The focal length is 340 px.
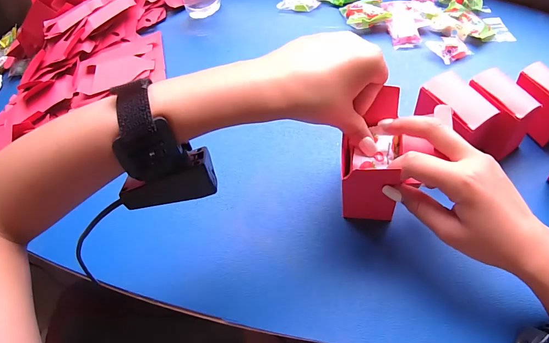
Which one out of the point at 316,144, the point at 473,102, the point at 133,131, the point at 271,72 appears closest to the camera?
the point at 133,131

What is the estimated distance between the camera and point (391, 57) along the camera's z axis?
41.8 cm

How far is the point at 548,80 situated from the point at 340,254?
29.1 centimetres

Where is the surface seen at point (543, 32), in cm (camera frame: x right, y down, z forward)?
(44.9, -25.7, 41.7)

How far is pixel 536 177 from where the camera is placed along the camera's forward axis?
28.7 centimetres

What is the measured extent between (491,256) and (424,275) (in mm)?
85

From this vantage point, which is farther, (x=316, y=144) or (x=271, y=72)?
(x=316, y=144)

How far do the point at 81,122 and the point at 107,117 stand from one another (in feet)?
0.064

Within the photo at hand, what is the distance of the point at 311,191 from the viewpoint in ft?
1.068

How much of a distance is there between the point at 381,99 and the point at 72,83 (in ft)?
1.529

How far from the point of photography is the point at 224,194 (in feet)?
1.121

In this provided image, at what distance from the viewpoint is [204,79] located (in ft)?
0.636

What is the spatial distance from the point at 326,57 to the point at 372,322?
208 mm

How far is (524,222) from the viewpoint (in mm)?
181

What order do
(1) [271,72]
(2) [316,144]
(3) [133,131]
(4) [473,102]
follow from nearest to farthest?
(3) [133,131] < (1) [271,72] < (4) [473,102] < (2) [316,144]

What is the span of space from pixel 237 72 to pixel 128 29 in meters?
0.461

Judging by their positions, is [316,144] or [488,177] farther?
[316,144]

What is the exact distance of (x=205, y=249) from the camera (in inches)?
12.42

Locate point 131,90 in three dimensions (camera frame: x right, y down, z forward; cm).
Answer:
(-8.6, -4.8, 18.6)

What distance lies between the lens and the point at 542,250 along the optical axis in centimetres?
17.2

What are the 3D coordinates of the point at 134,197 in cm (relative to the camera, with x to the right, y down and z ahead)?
(-10.1, 1.7, 22.9)

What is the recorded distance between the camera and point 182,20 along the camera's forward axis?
554mm
